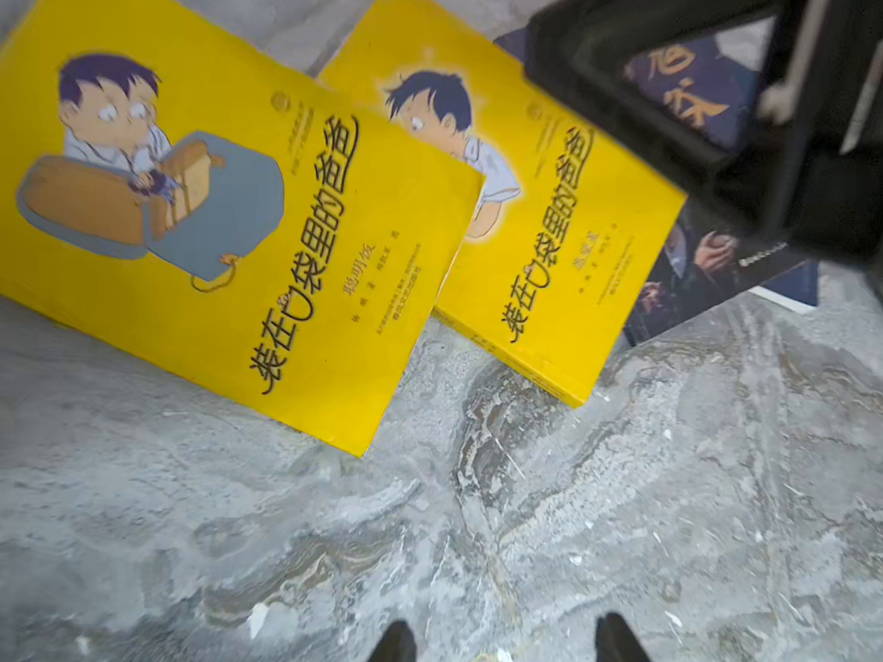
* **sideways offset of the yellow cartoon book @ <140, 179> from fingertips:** Left 166 millimetres.
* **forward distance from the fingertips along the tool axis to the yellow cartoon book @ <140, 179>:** 176 millimetres.
